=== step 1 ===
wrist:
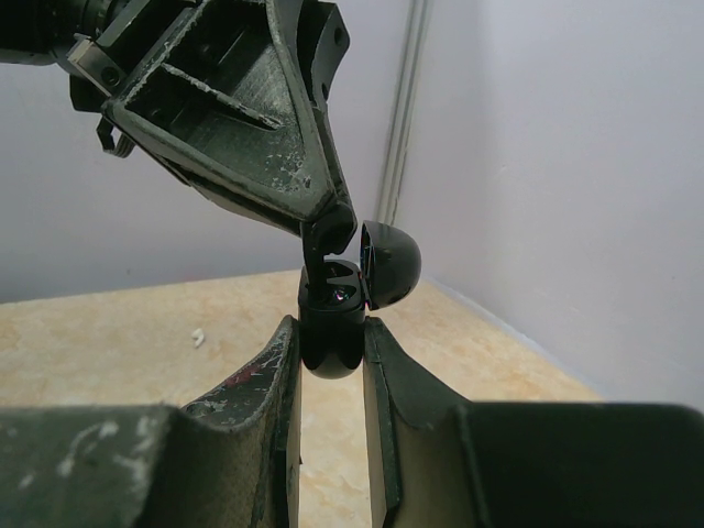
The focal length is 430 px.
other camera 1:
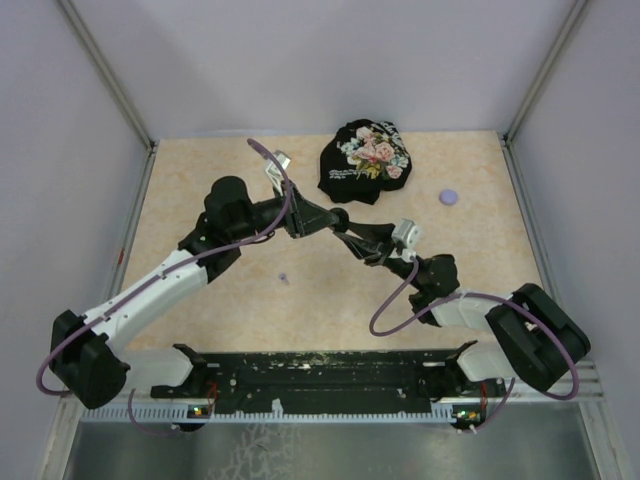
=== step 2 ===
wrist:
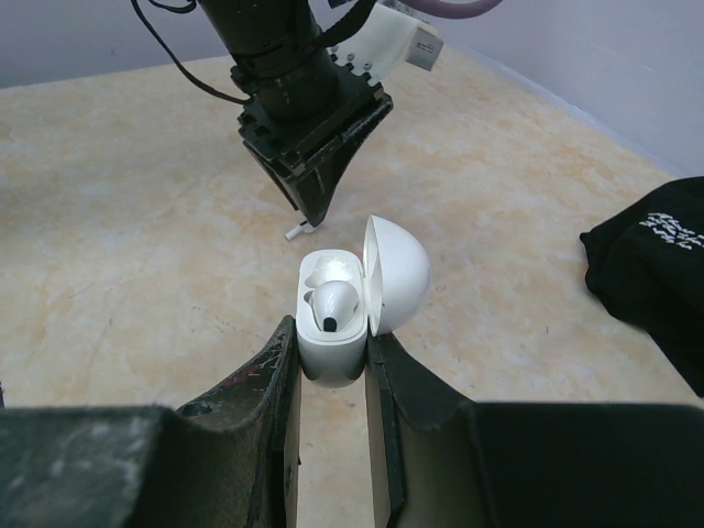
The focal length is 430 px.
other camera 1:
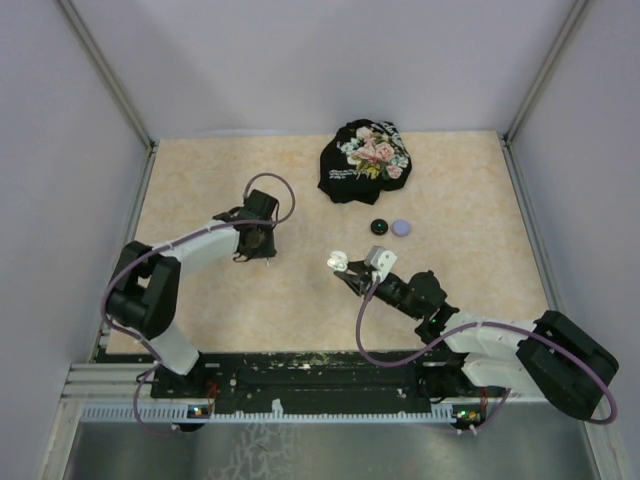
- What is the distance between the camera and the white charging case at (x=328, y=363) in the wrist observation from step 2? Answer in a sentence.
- It's 11.8 centimeters away.
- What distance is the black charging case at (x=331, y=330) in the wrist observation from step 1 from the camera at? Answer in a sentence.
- It's roughly 12.2 centimeters from the lens.
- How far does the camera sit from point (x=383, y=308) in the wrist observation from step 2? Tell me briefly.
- 11.5 centimeters.
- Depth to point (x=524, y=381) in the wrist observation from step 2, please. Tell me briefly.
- Maybe 31.4 centimeters.
